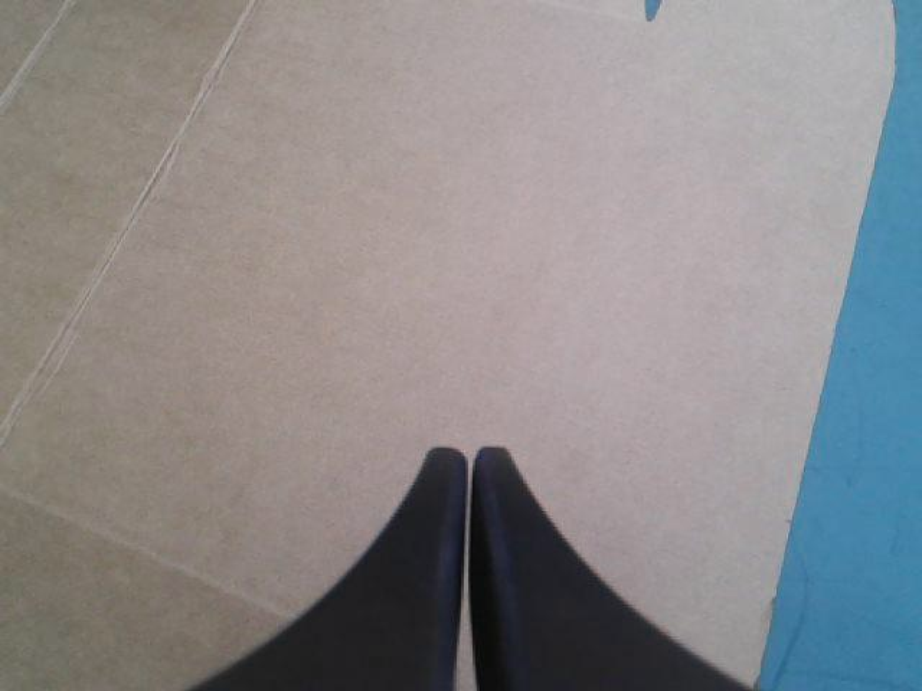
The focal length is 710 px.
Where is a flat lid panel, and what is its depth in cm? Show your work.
Pixel: (432, 216)
Edge pixels: (124, 244), (829, 343)
Apparent size = sqrt((829 - 124)**2 + (343 - 244)**2) = 712 px
Actual size ~ 28.0 cm
Depth = focal length * actual size / apparent size = 710 * 28.0 / 712 = 27.9 cm
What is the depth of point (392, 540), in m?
0.09
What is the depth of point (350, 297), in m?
0.28
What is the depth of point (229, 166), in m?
0.31
